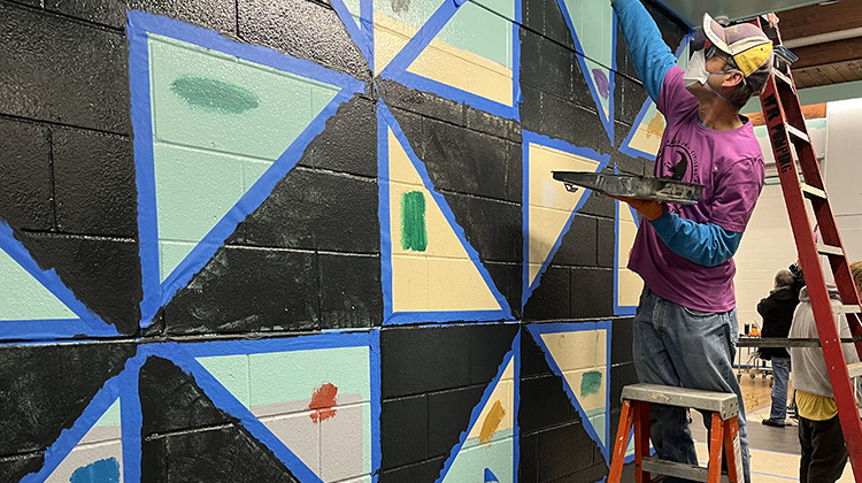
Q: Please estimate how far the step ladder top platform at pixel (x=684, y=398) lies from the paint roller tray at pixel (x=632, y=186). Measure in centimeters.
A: Approx. 63 cm.
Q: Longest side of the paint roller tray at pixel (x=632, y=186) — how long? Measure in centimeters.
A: Approx. 36 cm.
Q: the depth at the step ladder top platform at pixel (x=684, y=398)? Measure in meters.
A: Approx. 1.77 m.
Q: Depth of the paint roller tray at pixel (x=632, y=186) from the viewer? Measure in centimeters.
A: Approx. 157 cm.
